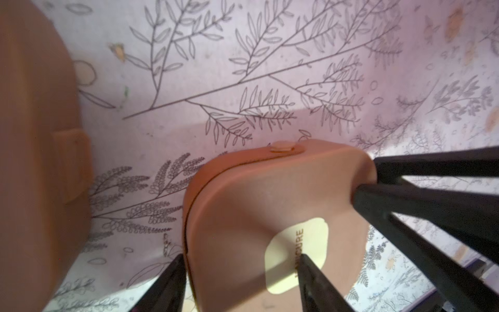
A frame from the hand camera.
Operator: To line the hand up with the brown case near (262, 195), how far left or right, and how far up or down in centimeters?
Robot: right by 0.8 cm / up by 4.2 cm
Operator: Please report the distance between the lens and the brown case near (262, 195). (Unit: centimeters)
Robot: 7.4 cm
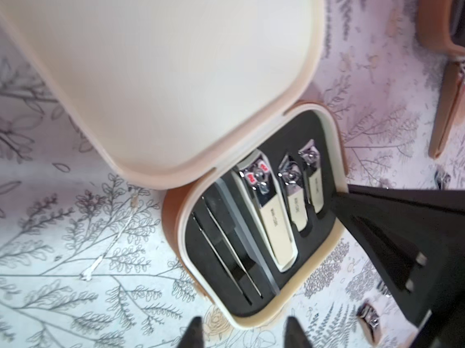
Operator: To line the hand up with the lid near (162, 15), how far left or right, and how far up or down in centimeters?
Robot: left by 2.7 cm / up by 8.9 cm
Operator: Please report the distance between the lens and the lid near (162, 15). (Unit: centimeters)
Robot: 8.8 cm
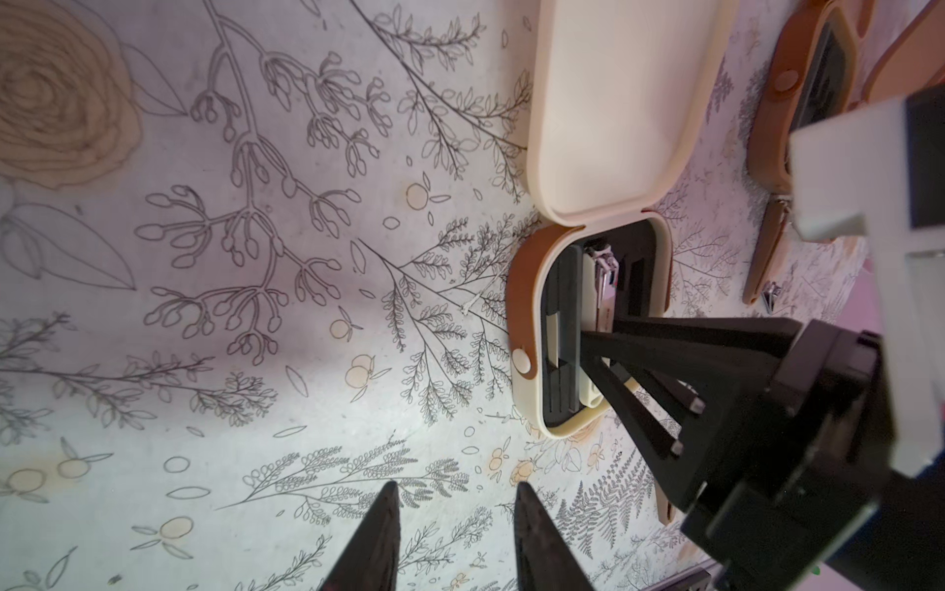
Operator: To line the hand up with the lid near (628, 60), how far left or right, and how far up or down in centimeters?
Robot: right by 7.1 cm / up by 11.2 cm
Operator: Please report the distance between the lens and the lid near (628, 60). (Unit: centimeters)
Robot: 14.1 cm
